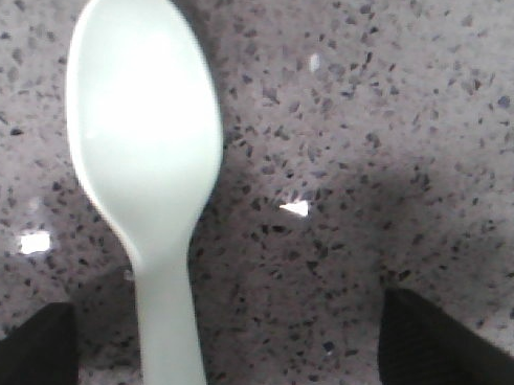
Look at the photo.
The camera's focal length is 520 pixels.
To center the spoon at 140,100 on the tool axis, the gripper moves 0.7 in to the left and 2.0 in up.
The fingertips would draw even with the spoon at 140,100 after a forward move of 0.3 in.
